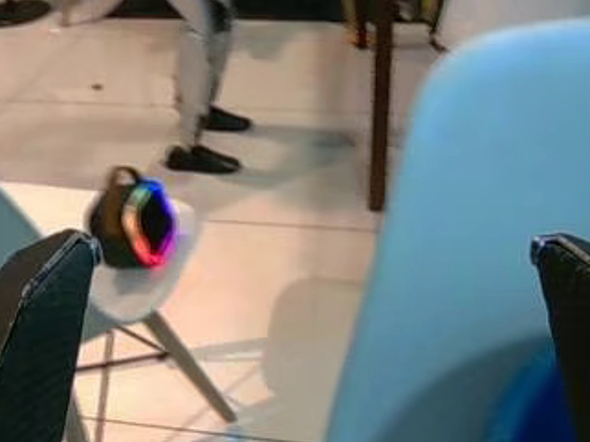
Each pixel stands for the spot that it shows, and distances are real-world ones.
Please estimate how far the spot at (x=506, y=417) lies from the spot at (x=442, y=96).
7.7 inches
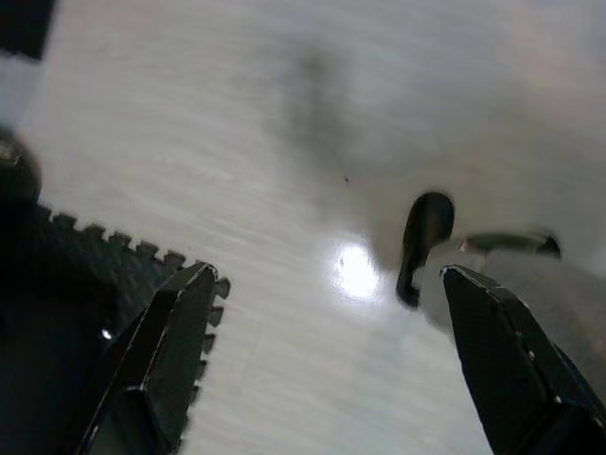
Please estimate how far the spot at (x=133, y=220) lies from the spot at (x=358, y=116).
15.1 inches
